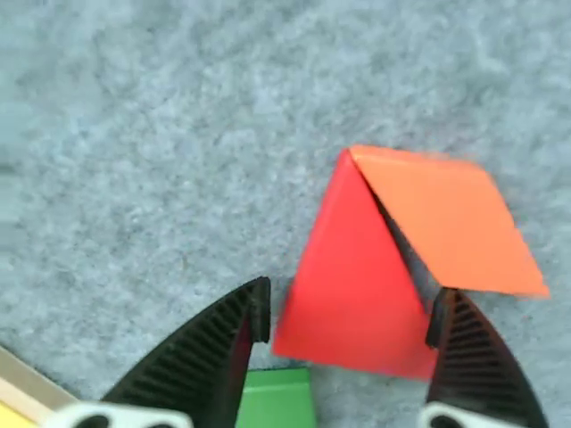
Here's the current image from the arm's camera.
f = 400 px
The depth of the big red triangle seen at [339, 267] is 4 in.
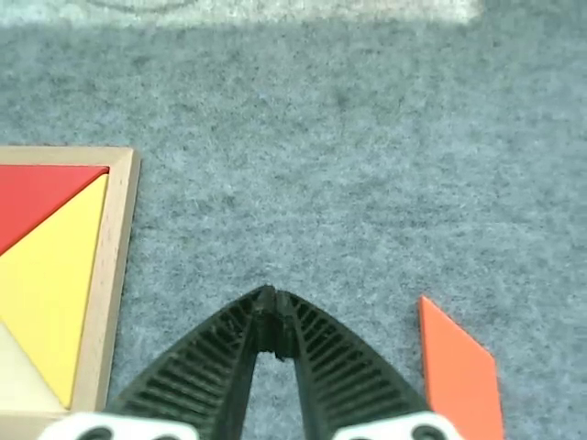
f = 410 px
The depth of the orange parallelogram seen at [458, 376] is 6 in.
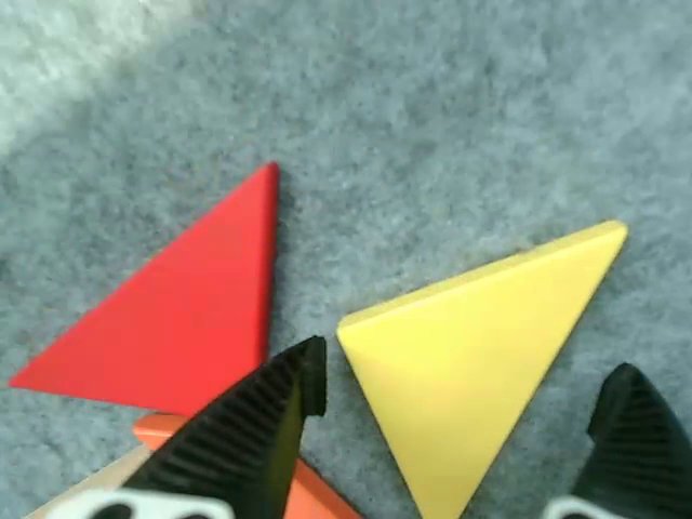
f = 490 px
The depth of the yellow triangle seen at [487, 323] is 4 in.
